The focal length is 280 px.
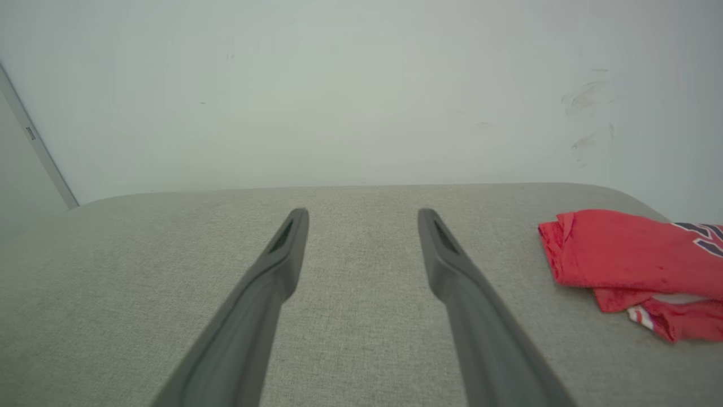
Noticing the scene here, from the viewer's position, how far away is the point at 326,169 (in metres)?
0.688

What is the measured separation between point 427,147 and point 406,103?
0.107 meters

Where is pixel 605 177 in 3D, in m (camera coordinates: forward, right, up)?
(0.586, 0.535, 0.047)

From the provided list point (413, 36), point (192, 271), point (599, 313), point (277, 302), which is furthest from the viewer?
point (413, 36)

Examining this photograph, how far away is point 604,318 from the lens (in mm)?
221

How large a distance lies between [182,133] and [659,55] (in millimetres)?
1046

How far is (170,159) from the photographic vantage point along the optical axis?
2.482 ft

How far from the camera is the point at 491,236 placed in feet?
1.074

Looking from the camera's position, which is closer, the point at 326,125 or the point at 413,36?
the point at 413,36

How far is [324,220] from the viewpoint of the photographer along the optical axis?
392mm

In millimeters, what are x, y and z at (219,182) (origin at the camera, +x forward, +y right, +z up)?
(757, -384, 46)

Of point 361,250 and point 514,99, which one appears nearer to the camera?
point 361,250

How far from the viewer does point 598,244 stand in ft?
0.838

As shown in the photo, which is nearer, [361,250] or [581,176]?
[361,250]

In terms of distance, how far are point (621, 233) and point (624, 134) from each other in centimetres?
42.4

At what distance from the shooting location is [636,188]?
583 millimetres

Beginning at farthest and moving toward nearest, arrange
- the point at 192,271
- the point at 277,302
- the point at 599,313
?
the point at 192,271
the point at 599,313
the point at 277,302

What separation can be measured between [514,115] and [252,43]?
1.880 ft

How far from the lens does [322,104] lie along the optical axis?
0.623 meters

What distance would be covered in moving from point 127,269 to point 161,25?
57.4cm

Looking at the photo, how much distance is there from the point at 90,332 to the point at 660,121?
3.094 feet

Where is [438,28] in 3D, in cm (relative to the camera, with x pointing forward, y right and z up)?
(52.7, 15.1, 32.8)

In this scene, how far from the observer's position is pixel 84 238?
419 mm
